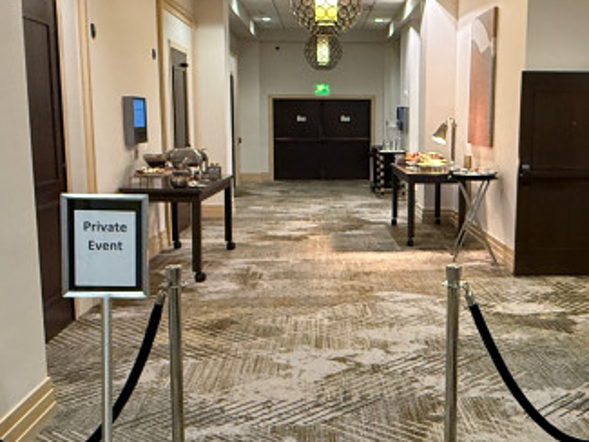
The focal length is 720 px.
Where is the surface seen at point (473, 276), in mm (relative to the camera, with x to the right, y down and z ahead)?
(1601, 493, 6301)

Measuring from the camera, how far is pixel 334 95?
634 inches

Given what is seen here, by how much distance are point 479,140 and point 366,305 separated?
123 inches

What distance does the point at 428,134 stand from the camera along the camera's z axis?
9668mm

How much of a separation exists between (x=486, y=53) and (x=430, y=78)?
83.6 inches

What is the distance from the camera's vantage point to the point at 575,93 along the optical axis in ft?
19.6

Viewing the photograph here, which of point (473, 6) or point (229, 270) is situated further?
point (473, 6)

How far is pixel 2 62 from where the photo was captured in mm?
3083

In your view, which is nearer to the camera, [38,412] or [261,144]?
[38,412]

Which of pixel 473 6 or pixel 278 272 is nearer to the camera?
pixel 278 272

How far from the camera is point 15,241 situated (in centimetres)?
316

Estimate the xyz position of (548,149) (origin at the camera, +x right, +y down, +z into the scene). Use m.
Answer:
(2.20, -0.62, 6.06)

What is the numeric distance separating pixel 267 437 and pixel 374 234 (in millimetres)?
5521

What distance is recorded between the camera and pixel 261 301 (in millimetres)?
5544

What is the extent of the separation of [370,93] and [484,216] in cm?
899

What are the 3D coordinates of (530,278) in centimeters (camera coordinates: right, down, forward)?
(208, 50, 619)

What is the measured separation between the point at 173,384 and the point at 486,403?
1631mm

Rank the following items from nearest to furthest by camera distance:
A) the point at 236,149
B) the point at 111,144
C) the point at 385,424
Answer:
the point at 385,424
the point at 111,144
the point at 236,149

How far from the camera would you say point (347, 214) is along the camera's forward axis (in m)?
10.4

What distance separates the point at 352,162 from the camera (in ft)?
53.9

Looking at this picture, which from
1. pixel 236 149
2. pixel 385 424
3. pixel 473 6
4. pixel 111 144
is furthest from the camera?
pixel 236 149

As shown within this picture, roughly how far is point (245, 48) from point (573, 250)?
36.6ft

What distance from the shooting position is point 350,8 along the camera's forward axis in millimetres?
6423
